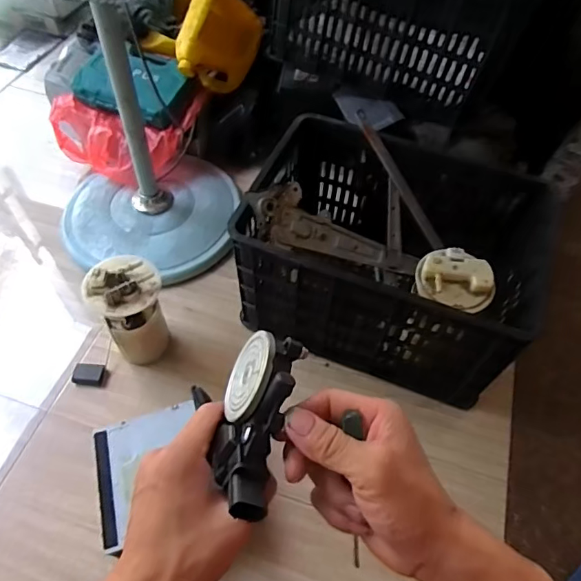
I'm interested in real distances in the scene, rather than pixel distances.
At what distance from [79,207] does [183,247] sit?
0.271 m

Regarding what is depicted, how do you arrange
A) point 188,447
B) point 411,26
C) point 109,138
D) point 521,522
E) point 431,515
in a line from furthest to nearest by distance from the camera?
point 109,138, point 411,26, point 521,522, point 188,447, point 431,515

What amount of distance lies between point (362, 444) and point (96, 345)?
2.485 feet

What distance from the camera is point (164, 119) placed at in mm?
1086

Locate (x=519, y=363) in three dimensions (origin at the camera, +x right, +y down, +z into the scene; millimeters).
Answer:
(444, 141, 929)

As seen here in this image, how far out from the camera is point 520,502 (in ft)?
2.629

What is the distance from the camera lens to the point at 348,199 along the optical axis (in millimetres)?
1030

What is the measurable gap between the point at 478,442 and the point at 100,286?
27.56 inches

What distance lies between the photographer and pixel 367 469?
0.279m

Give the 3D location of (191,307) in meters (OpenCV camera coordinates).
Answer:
(-0.208, 0.033, 1.009)

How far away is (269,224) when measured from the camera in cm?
78.7

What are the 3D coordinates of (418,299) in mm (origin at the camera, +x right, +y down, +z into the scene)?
(193, 13, 722)

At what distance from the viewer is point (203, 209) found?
1.076 meters

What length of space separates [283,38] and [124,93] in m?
0.362

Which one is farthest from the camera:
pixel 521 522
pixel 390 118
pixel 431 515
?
pixel 390 118

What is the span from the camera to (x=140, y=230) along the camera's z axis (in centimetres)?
104.9

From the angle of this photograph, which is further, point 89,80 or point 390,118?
point 89,80

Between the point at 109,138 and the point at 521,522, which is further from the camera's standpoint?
the point at 109,138

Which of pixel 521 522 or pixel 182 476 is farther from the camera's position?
pixel 521 522

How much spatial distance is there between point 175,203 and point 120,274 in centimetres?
35.3

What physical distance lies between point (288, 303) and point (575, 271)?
0.654 metres

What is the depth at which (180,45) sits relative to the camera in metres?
1.079

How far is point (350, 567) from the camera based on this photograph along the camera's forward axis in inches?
28.84
